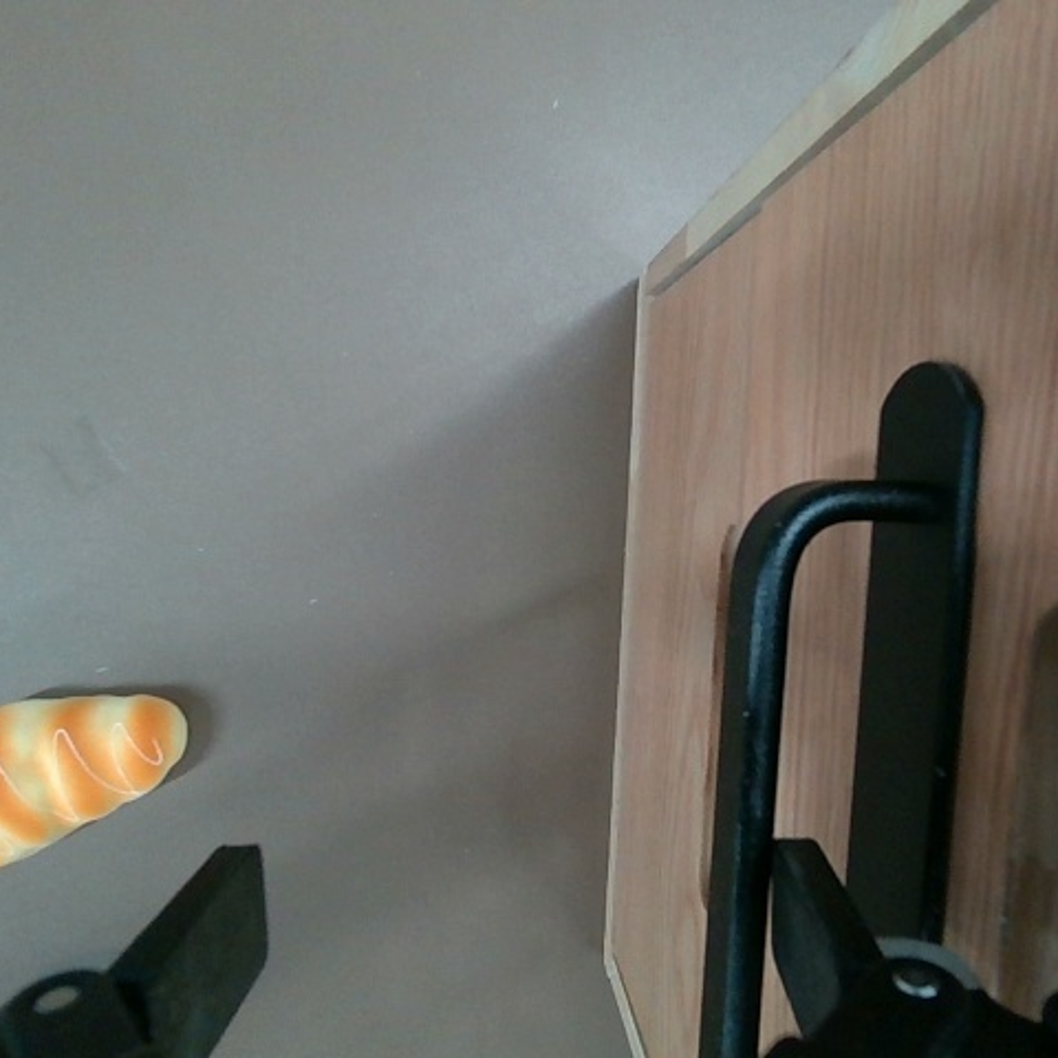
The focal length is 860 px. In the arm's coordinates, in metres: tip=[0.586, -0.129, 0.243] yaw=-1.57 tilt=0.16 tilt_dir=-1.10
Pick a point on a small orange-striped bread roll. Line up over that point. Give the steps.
Small orange-striped bread roll: pixel (18, 790)
Where the gripper would land: (471, 609)
Error right in the picture ≈ -0.183 m
Error up in the picture ≈ -0.061 m
Picture right, in the arm's axes = (cos(yaw), sin(yaw)) = (cos(-1.57), sin(-1.57)) = (0.001, -1.000)
Picture up, in the arm's axes = (-sin(yaw), cos(yaw)) = (1.000, 0.001)
Move = error right × picture right + error up × picture up = -0.183 × (0.001, -1.000) + (-0.061) × (1.000, 0.001) = (-0.061, 0.183) m
New position = tip + move = (0.586, -0.129) + (-0.061, 0.183) = (0.525, 0.054) m
Length of the move = √((-0.061)² + 0.183²) = 0.193 m
Lined up before the move (within 0.02 m)? 0.193 ≥ 0.02, so no
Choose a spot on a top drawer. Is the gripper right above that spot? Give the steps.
Top drawer: pixel (810, 307)
Where the gripper would land: (471, 609)
Error right in the picture ≈ 0.078 m
Error up in the picture ≈ 0.104 m
Picture right, in the arm's axes = (cos(yaw), sin(yaw)) = (cos(-1.57), sin(-1.57)) = (0.001, -1.000)
Picture up, in the arm's axes = (-sin(yaw), cos(yaw)) = (1.000, 0.001)
Move = error right × picture right + error up × picture up = 0.078 × (0.001, -1.000) + 0.104 × (1.000, 0.001) = (0.104, -0.078) m
New position = tip + move = (0.586, -0.129) + (0.104, -0.078) = (0.690, -0.207) m
Length of the move = √(0.104² + (-0.078)²) = 0.130 m
Lined up (within 0.02 m)? 0.130 ≥ 0.02, so no
